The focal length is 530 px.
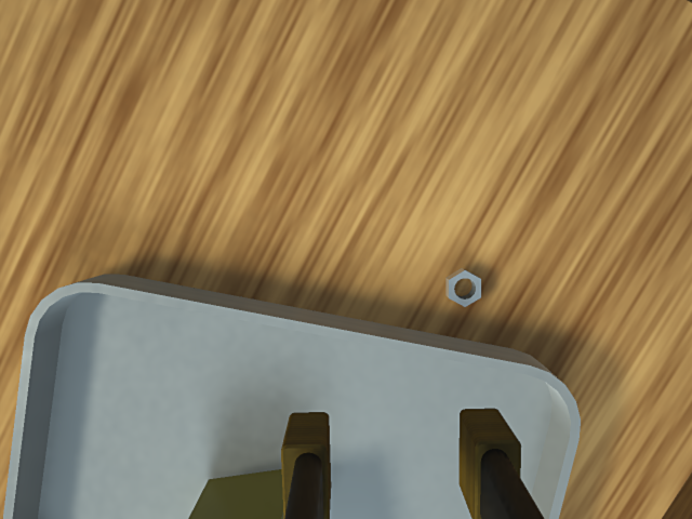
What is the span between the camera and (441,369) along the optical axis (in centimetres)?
27.4

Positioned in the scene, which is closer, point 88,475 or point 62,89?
point 62,89

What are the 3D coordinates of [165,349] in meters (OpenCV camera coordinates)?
(-0.093, 0.047, 0.275)

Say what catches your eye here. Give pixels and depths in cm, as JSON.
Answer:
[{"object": "tray", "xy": [230, 395], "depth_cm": 27.7}, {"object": "nut", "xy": [470, 295], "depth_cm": 26.6}]

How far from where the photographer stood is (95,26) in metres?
0.258

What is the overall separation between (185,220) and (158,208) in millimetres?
15

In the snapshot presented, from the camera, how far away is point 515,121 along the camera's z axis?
0.261 m

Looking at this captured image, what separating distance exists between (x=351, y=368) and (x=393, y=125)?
124 millimetres

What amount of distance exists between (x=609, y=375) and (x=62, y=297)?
0.900 feet

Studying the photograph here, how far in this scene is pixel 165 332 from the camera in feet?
0.897

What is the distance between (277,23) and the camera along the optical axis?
257 mm

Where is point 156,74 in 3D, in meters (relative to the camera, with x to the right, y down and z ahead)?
(-0.093, -0.091, 0.261)

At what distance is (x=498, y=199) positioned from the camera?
10.46 inches

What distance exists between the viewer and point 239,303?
260mm

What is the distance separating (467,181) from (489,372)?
99mm

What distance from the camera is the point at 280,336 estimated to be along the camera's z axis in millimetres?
273

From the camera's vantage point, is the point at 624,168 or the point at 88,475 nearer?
the point at 624,168

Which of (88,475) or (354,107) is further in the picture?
(88,475)
